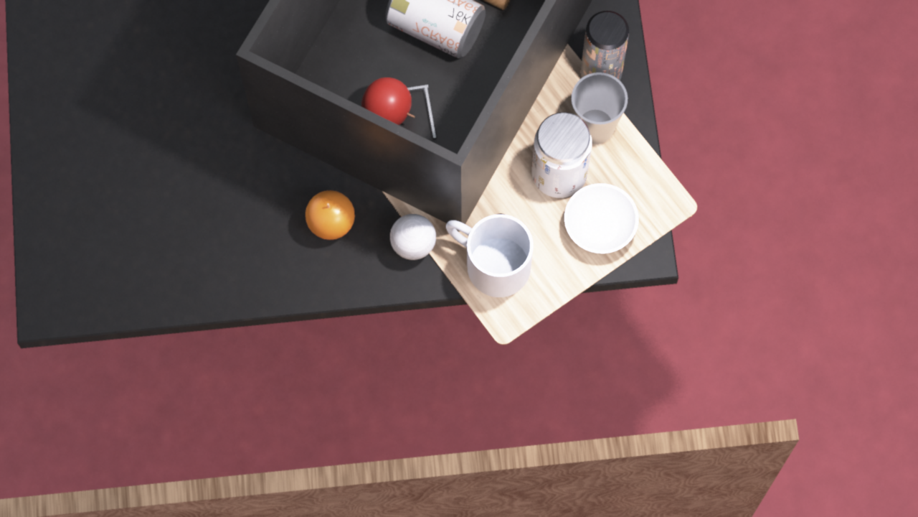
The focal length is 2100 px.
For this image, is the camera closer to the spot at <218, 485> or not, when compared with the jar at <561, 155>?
yep
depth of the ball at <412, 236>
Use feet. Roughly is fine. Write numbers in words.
eight feet
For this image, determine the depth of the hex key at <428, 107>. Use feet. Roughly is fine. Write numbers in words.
nine feet
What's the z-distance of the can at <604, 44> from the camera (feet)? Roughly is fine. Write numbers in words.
eight feet
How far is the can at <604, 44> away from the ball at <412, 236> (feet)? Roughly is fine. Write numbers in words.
one foot
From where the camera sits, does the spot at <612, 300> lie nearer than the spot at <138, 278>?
nope
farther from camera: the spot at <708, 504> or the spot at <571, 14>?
the spot at <571, 14>
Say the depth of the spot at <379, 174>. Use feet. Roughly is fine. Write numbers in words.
nine feet
